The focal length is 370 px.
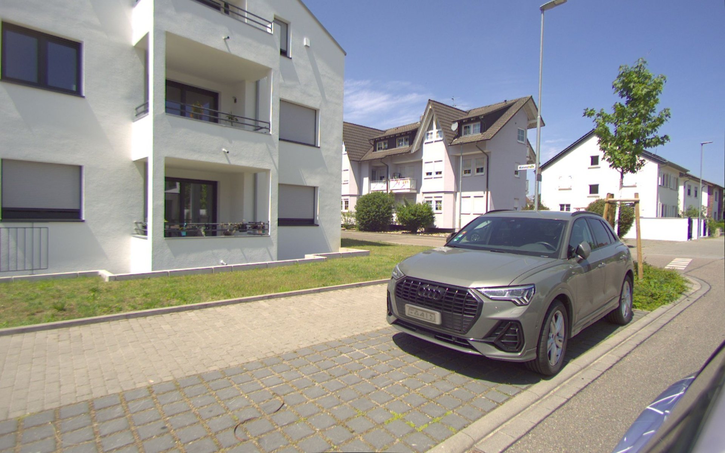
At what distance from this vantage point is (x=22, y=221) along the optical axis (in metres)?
8.21

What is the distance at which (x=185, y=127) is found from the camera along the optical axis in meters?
9.27

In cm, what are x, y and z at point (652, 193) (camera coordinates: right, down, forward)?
(2709, -258, 3444)

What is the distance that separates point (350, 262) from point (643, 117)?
736 centimetres

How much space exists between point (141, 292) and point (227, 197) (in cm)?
669

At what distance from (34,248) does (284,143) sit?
736 cm

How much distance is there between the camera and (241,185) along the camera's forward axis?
12193 millimetres

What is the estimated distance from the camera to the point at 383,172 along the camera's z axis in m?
37.0

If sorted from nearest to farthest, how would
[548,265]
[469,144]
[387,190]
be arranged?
[548,265], [469,144], [387,190]

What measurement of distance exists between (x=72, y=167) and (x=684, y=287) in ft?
45.8

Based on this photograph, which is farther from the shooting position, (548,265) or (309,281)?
(309,281)

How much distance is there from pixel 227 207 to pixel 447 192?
21.0 metres

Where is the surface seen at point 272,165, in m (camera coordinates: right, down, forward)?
(-2.52, -1.60, 11.05)

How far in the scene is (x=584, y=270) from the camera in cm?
409

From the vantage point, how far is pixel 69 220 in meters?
8.92

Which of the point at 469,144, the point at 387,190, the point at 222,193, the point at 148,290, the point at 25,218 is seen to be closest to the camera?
the point at 148,290

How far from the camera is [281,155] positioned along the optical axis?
1303cm

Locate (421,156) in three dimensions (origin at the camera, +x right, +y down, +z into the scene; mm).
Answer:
(5465, -5420, 32310)

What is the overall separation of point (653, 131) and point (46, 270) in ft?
43.7

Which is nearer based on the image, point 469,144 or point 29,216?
point 29,216

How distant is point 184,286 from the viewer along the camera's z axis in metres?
7.09

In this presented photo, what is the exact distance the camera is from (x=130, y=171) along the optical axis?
9722 mm

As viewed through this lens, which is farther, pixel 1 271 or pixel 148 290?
pixel 1 271
